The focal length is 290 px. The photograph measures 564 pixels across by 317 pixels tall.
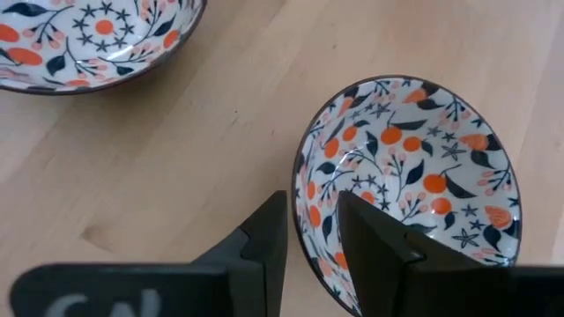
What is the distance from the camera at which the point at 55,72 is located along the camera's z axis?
0.481ft

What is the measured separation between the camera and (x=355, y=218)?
3.30 inches

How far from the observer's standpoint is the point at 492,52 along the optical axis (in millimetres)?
258

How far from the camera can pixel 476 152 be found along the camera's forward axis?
0.17 m

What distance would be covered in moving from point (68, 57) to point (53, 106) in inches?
1.20

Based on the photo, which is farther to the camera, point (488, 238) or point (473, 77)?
point (473, 77)

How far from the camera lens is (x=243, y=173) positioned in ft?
0.61

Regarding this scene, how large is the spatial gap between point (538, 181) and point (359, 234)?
0.844 feet

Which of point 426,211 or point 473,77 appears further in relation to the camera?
point 473,77

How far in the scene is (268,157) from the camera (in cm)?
19.2

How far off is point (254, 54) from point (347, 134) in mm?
88

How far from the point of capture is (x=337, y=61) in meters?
0.21

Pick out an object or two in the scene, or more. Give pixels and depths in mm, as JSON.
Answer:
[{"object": "floral bowl", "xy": [410, 176], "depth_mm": 188}]

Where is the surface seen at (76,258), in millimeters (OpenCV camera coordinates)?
(-111, 53, 153)

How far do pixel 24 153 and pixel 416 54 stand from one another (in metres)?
0.28

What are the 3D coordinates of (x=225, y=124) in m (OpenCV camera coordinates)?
(-0.038, -0.023, 0.191)

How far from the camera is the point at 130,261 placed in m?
0.16

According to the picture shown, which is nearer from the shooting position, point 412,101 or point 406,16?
point 412,101
